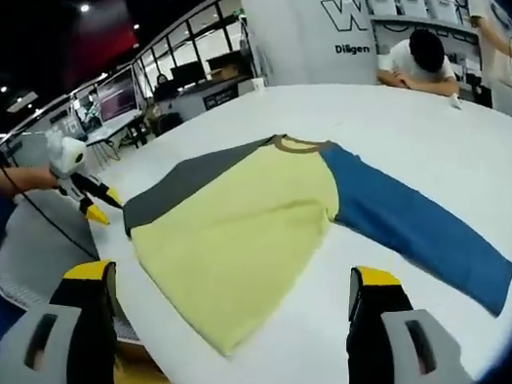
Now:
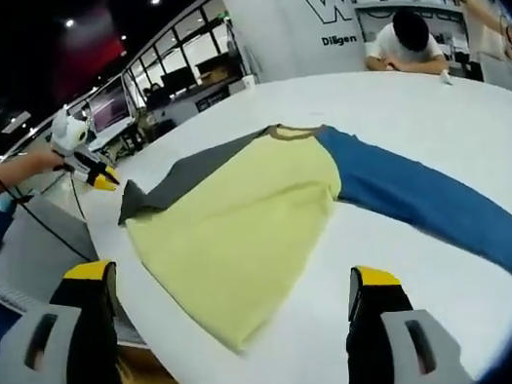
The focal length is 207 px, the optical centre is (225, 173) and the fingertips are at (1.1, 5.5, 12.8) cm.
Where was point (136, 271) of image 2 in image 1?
[135, 272]
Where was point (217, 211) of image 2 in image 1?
[216, 220]
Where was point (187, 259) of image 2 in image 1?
[184, 265]
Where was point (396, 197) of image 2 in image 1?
[390, 224]
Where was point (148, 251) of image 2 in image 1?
[147, 254]
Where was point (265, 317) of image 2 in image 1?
[255, 326]
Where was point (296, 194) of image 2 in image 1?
[295, 211]
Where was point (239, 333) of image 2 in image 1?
[229, 339]
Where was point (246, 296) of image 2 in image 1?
[238, 305]
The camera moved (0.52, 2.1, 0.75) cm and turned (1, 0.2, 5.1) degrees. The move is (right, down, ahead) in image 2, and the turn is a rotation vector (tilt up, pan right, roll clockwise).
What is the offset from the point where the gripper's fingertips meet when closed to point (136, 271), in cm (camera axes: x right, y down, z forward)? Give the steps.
Same point in image 1: (135, 272)
Lens distortion: too large to triangulate
Depth: about 25.3 cm
Right of the camera: about -12.9 cm
Down from the camera: about 14.1 cm
Offset = (right, down, depth) - fingertips = (-12.9, 14.1, 25.3) - (1.1, 5.5, 12.8) = (-14.0, 8.6, 12.5) cm
Between the fingers? no
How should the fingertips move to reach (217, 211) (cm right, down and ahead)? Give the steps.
Same point in image 1: (216, 220)
Lens distortion: small
Corrected for the turn = (216, 220) rotated by (-1, -0.2, -5.1) degrees = (220, 224)
Parallax in y = 224 - 211 = 13 px
Pixels from centre = 224 - 173 = 51 px
Depth = (focal length * move down - pixels from centre * move ahead) / parallax = (207 * 2.1 - 51 * 0.75) / 13 = (434.7 - 38.25) / 13 = 396.45 / 13 = 30.5 cm
Right of the camera: about -1.2 cm
Down from the camera: about 5.8 cm
Offset = (right, down, depth) - fingertips = (-1.2, 5.8, 30.5) - (1.1, 5.5, 12.8) = (-2.3, 0.3, 17.7) cm
Between the fingers? no
